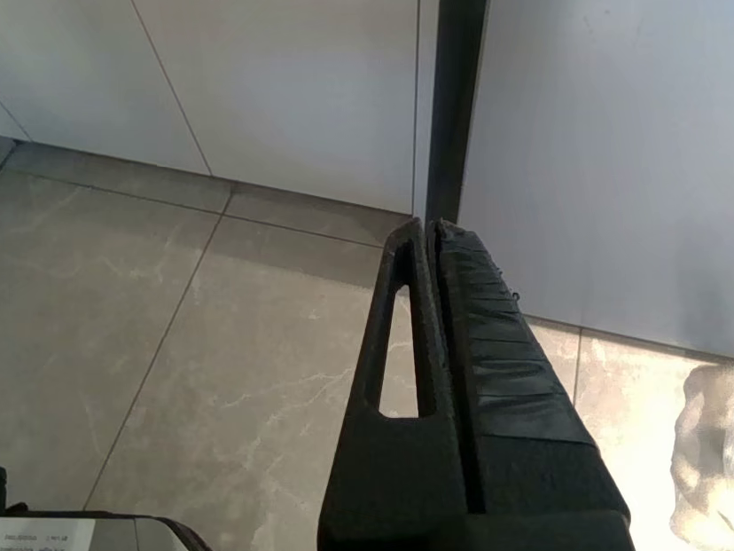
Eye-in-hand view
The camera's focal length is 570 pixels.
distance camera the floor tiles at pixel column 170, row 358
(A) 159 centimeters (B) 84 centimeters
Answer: B
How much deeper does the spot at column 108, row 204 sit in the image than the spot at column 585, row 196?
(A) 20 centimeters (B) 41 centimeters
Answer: B
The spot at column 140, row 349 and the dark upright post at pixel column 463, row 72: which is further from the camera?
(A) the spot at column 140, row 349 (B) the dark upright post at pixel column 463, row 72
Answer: A
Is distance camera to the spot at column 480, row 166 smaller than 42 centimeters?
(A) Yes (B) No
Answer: B
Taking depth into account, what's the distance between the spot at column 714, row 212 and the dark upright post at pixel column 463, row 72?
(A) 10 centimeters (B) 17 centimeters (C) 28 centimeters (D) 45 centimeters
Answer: C
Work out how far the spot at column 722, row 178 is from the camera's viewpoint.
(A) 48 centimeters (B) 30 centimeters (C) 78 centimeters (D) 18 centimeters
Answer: A
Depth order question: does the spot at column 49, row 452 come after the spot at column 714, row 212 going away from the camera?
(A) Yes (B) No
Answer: A
